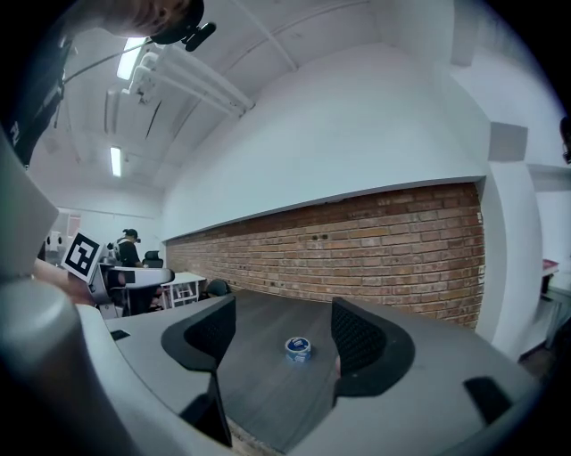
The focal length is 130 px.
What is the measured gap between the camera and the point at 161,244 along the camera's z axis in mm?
2845

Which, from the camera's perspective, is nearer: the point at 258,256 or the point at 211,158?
the point at 258,256

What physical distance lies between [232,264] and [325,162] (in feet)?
4.13

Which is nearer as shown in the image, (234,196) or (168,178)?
(234,196)

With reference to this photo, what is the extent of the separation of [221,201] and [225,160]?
502 millimetres

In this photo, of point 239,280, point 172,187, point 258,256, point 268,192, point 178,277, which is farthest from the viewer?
point 172,187

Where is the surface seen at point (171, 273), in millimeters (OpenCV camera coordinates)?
(-363, 141, 346)

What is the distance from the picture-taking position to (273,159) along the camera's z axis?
99.0 centimetres

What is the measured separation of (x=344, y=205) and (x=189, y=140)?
8.752 ft

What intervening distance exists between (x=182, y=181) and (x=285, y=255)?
2580 millimetres

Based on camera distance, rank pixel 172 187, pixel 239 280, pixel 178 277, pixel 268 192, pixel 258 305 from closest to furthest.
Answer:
1. pixel 258 305
2. pixel 268 192
3. pixel 239 280
4. pixel 178 277
5. pixel 172 187

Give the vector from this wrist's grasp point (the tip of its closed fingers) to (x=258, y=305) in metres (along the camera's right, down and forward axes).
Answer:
(-0.175, 0.464, 0.728)

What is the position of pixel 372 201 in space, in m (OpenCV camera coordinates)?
(0.536, -0.173, 0.736)

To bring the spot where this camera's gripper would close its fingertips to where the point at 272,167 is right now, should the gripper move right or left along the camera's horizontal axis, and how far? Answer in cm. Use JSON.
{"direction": "left", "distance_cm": 9.0}

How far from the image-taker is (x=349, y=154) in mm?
694

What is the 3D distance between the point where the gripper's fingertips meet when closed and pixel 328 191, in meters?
0.75

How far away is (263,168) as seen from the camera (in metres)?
1.04

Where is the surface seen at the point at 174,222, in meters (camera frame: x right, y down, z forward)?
(-2.158, -0.150, 2.199)

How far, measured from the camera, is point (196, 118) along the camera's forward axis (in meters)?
1.43

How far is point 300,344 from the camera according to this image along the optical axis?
0.42 m

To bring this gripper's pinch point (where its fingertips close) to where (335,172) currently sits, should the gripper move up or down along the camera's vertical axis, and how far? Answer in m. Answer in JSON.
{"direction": "up", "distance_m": 0.394}

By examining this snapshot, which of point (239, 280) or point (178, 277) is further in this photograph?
point (178, 277)

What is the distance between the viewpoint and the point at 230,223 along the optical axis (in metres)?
1.29

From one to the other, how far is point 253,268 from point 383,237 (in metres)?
1.03

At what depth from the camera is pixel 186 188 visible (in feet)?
6.45

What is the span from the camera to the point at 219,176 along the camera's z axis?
1388mm

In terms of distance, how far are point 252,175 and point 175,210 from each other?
7.282ft
